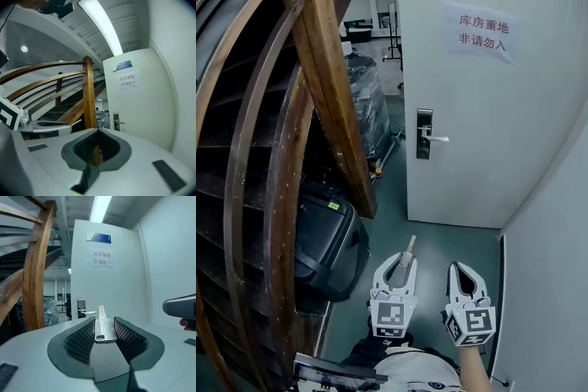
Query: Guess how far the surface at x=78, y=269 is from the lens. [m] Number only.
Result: 0.720
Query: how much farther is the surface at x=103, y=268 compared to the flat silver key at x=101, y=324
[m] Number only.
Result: 0.668
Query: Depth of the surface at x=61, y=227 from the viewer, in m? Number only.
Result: 1.120
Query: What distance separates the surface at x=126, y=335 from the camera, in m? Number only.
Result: 0.077
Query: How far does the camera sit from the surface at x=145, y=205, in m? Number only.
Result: 0.610
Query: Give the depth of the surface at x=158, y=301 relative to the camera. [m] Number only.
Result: 0.779
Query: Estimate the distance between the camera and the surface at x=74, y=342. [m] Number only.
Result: 0.065
